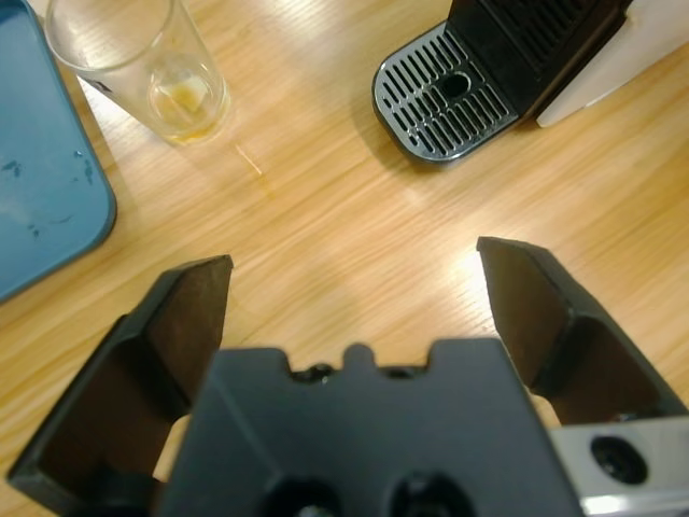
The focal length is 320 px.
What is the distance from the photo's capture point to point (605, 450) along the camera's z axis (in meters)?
0.048

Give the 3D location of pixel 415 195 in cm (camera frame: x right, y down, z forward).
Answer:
(4.6, -6.0, 22.9)

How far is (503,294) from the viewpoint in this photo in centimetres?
10.2

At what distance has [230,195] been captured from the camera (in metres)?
0.231

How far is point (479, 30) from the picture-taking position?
193mm

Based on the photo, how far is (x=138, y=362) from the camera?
73 millimetres

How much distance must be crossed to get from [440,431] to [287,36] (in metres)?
0.287

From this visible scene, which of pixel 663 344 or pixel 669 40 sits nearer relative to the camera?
pixel 669 40

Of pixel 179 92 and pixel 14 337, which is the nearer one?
pixel 179 92

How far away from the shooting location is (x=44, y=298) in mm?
227

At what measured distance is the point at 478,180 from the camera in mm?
229

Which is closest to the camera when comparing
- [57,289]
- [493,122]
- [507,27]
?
[507,27]

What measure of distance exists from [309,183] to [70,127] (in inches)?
7.27

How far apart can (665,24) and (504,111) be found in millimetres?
85

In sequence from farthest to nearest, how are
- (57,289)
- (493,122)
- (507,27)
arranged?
1. (57,289)
2. (493,122)
3. (507,27)

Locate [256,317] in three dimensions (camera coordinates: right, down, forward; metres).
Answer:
(-0.067, 0.027, 0.225)

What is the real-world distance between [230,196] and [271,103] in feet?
0.246

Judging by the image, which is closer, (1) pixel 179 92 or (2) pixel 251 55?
(1) pixel 179 92

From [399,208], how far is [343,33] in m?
0.139

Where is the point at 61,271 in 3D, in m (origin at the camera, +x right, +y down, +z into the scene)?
(-0.209, -0.005, 0.228)

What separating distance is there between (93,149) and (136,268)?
0.097m

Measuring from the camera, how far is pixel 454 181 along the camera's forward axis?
0.230m

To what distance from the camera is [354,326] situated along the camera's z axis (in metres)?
0.224
